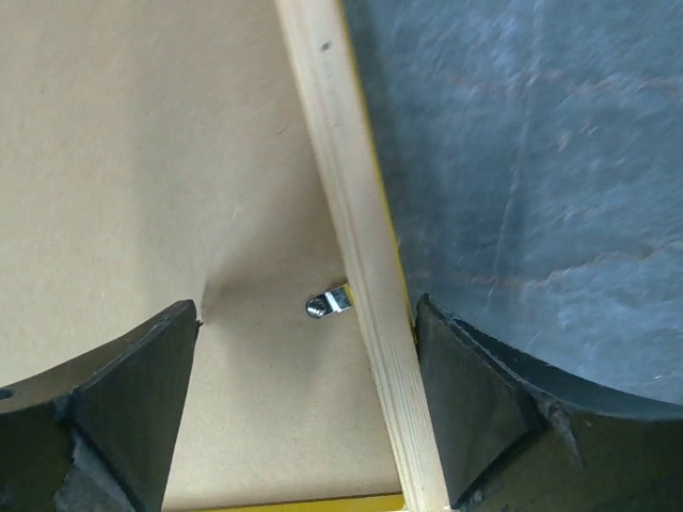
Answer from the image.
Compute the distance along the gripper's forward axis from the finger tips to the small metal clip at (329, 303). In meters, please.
~0.006m

